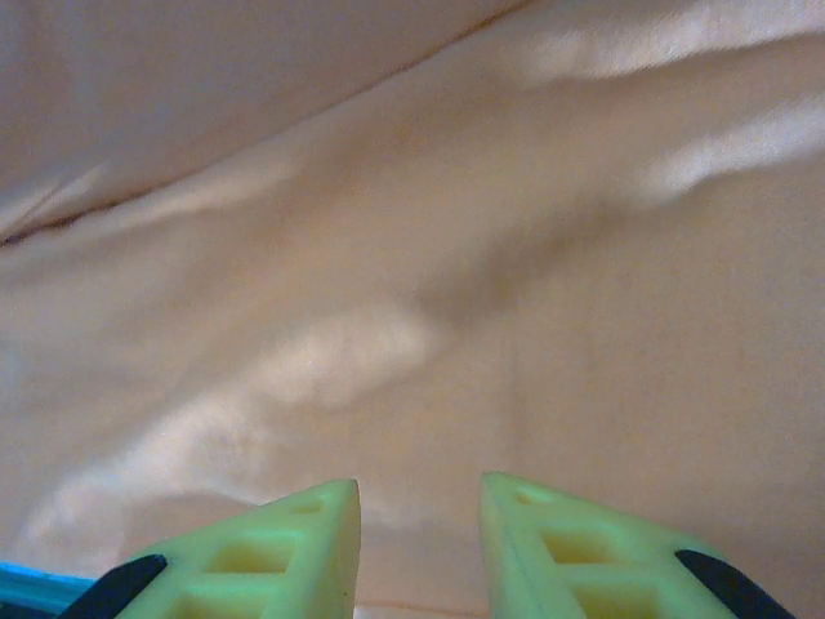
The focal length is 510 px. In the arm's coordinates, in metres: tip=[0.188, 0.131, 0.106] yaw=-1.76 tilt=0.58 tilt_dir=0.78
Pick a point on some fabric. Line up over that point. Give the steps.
Fabric: at (534, 258)
Spot straight below the gripper: (545, 379)
Offset right in the image ≈ -0.004 m
Offset up in the image ≈ 0.042 m
Image right, in the arm's axes = (cos(yaw), sin(yaw)) = (cos(-1.76), sin(-1.76)) = (-0.188, -0.982)
Image up, in the arm's axes = (-sin(yaw), cos(yaw)) = (0.982, -0.188)
Move = offset right × image right + offset up × image up = -0.004 × (-0.188, -0.982) + 0.042 × (0.982, -0.188) = (0.042, -0.004) m
New position = tip + move = (0.188, 0.131) + (0.042, -0.004) = (0.230, 0.127) m
Distance to move = √(0.042² + (-0.004)²) = 0.042 m
Already lined up (within 0.02 m)? 0.042 ≥ 0.02, so no
